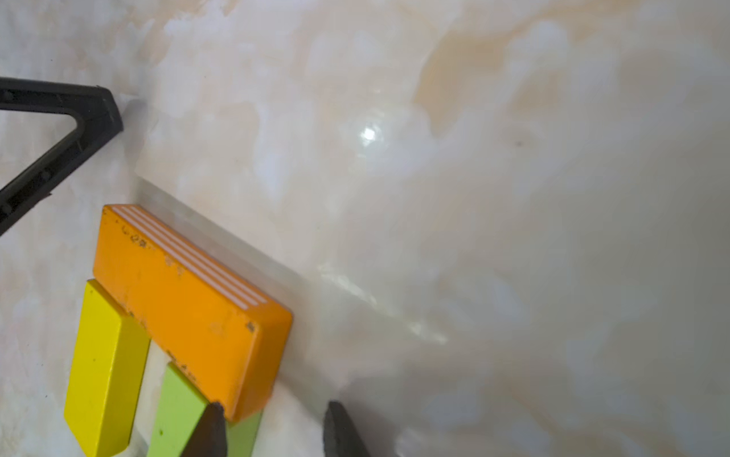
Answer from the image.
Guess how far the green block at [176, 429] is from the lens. The depth of the green block at [176, 429] is 102 millimetres.
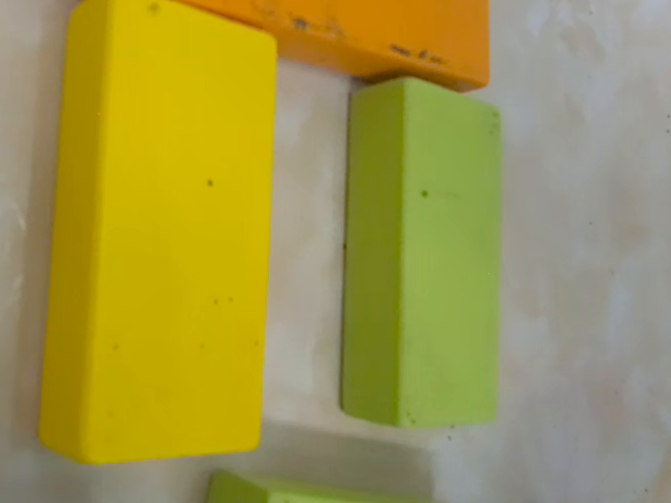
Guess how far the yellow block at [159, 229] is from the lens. The depth of the yellow block at [159, 229] is 92 millimetres.
